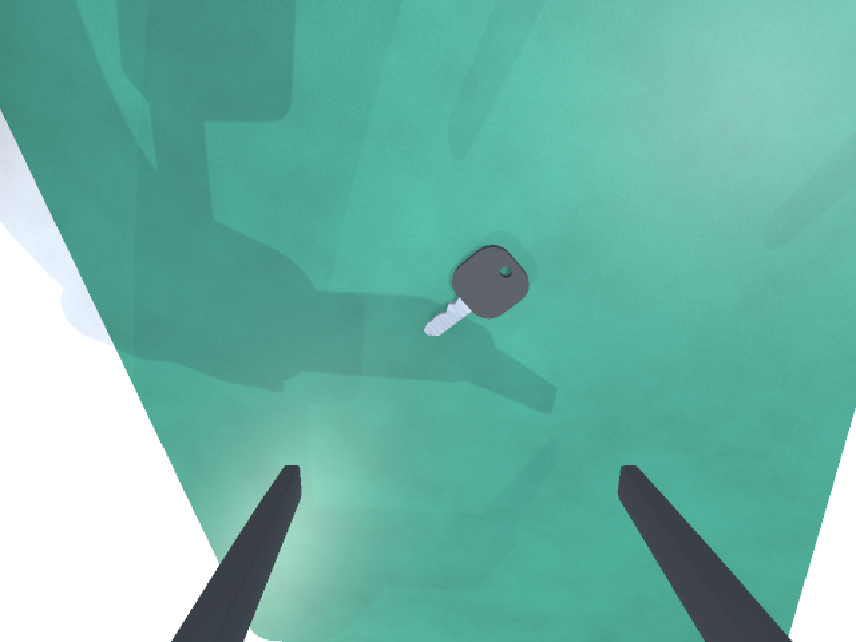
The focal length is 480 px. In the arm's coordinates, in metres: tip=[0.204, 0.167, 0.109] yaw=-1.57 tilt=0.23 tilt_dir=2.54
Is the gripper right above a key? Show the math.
Key: pixel (482, 288)
Spot straight below the gripper: (468, 391)
Error right in the image ≈ 0.003 m
Error up in the image ≈ 0.045 m
Image right, in the arm's axes = (cos(yaw), sin(yaw)) = (cos(-1.57), sin(-1.57)) = (0.001, -1.000)
Image up, in the arm's axes = (-sin(yaw), cos(yaw)) = (1.000, 0.001)
Move = error right × image right + error up × image up = 0.003 × (0.001, -1.000) + 0.045 × (1.000, 0.001) = (0.045, -0.003) m
New position = tip + move = (0.204, 0.167) + (0.045, -0.003) = (0.249, 0.164) m
Length of the move = √(0.045² + (-0.003)²) = 0.045 m
Lined up (within 0.02 m)? 0.045 ≥ 0.02, so no
